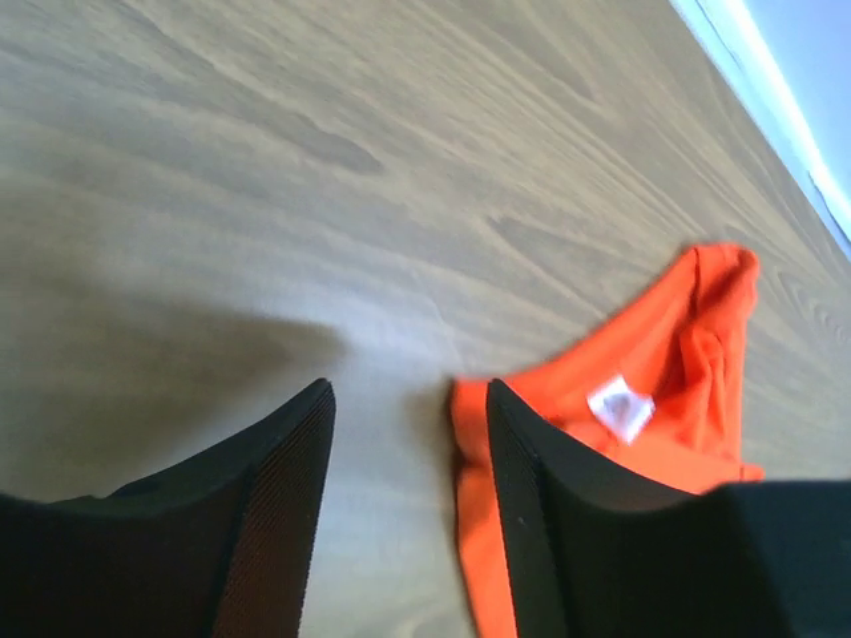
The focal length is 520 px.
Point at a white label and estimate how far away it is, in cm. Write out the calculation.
Location: (625, 411)
Edge pixels: (601, 388), (644, 426)
Apparent size = sqrt((644 - 601)^2 + (426 - 388)^2) = 57 px
Real size ≈ 2.9 cm
Depth = focal length * real size / apparent size = 520 * 2.9 / 57 = 26.5 cm
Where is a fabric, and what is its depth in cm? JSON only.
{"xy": [674, 344], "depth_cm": 28.8}
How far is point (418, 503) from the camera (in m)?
0.200
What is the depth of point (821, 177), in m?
0.406
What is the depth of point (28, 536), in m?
0.041
